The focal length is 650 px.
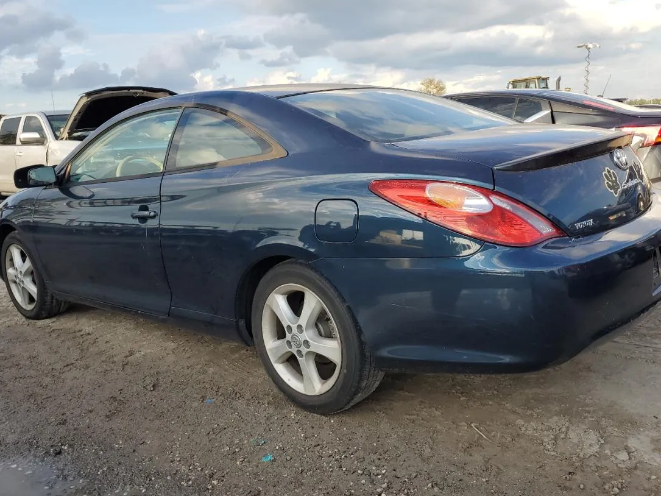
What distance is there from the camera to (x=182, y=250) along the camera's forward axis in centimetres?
330

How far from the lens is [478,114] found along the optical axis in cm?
367

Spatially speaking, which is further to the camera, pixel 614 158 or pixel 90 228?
pixel 90 228

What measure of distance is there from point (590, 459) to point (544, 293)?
2.31 ft

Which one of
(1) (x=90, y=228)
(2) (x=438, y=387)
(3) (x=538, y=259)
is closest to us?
(3) (x=538, y=259)

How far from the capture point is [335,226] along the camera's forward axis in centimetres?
263

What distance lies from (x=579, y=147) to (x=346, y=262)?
1050 millimetres

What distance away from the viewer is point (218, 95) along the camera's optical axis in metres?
3.39

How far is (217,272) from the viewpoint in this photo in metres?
3.15

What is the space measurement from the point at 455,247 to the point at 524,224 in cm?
26

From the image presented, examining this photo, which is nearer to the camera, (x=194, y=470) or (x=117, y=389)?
(x=194, y=470)

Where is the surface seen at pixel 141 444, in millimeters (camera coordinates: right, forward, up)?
(-829, 2854, -863)

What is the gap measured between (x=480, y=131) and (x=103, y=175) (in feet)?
7.71

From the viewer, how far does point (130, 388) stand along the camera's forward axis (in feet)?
11.4

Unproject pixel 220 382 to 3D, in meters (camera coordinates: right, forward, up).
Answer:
(-0.58, 3.46, -0.72)

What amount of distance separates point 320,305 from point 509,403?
99 cm

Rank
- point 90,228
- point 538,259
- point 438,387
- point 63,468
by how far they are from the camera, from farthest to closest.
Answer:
point 90,228
point 438,387
point 63,468
point 538,259

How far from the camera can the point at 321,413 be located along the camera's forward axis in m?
2.94

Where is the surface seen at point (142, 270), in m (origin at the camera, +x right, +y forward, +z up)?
(-1.04, 3.61, -0.13)

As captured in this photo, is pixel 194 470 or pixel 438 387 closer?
pixel 194 470

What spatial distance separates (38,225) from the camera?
4421mm

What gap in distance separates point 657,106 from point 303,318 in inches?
245

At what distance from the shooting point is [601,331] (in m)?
2.45
